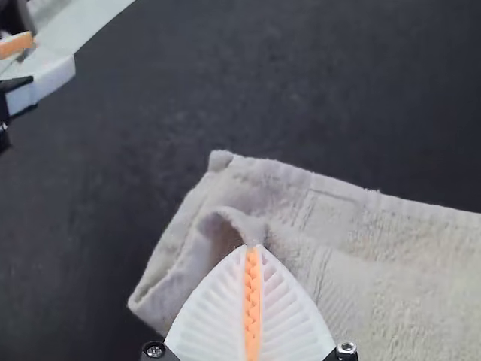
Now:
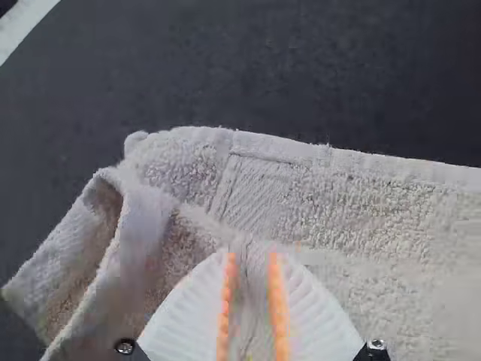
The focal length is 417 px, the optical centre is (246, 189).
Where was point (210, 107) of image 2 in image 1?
[288, 141]
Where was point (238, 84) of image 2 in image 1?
[310, 124]
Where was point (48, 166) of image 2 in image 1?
[135, 171]
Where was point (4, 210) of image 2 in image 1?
[86, 205]
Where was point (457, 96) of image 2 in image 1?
[470, 152]
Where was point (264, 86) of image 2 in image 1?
[331, 128]
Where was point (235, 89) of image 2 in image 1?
[308, 128]
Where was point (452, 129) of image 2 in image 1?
[464, 176]
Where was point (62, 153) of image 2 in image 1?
[149, 161]
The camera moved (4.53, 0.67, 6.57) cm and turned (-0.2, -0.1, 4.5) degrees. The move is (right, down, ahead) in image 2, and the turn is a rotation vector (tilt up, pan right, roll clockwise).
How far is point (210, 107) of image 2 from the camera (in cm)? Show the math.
Match in image 1: (288, 141)
Lens distortion: small
Without the rotation = (288, 141) rotated by (0.2, 0.1, -4.5) degrees = (285, 136)
Parallax in x = 285 - 210 = 75 px
Pixels from centre = 285 - 246 = 39 px
Depth = (focal length * move right - pixels from centre * move ahead) / parallax = (417 * 4.53 - 39 * 6.57) / 75 = (1889.01 - 256.23) / 75 = 1632.78 / 75 = 21.8 cm
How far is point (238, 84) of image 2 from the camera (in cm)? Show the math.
Match in image 1: (310, 124)
Lens distortion: small
Without the rotation = (310, 124) rotated by (0.2, 0.1, -4.5) degrees = (305, 118)
Parallax in x = 305 - 238 = 67 px
Pixels from centre = 305 - 246 = 59 px
Depth = (focal length * move right - pixels from centre * move ahead) / parallax = (417 * 4.53 - 59 * 6.57) / 67 = (1889.01 - 387.63) / 67 = 1501.38 / 67 = 22.4 cm
